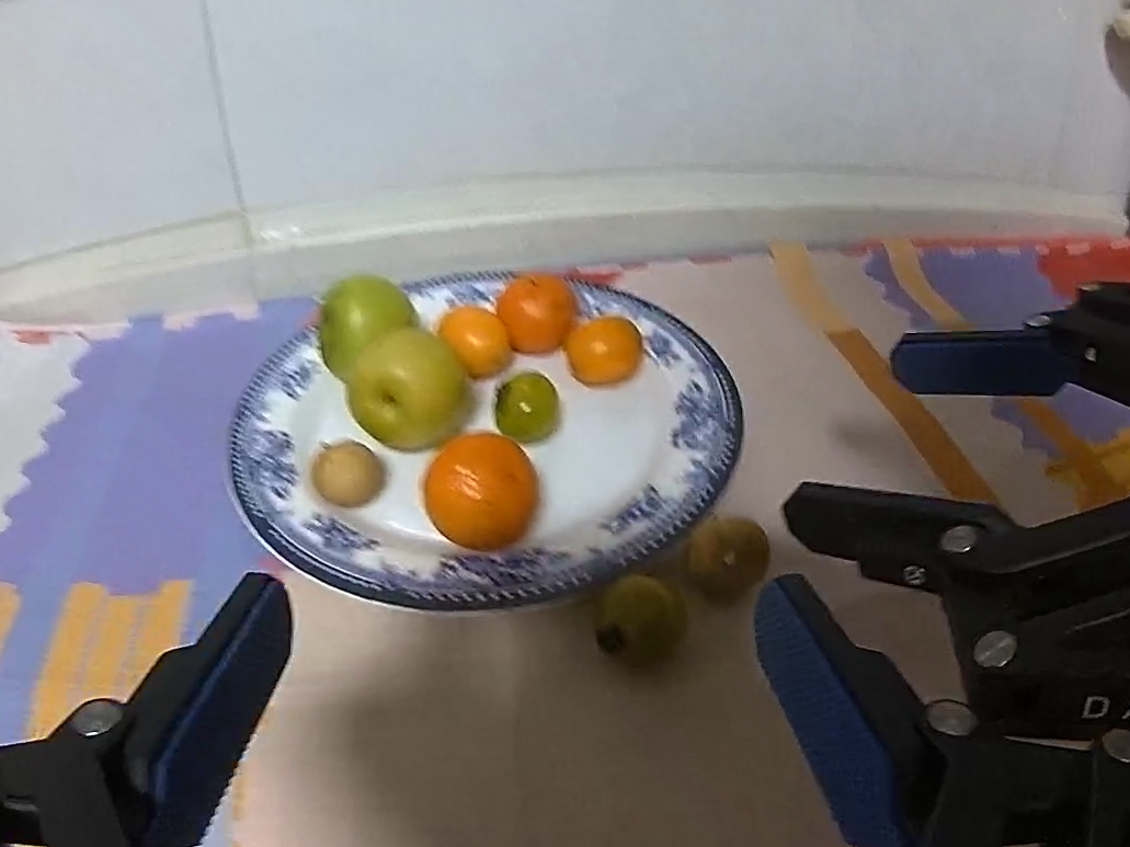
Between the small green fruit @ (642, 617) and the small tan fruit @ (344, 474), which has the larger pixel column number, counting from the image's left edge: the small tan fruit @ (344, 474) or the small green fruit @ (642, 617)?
the small green fruit
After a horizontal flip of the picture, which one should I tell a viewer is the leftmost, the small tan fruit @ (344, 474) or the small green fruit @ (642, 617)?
the small green fruit
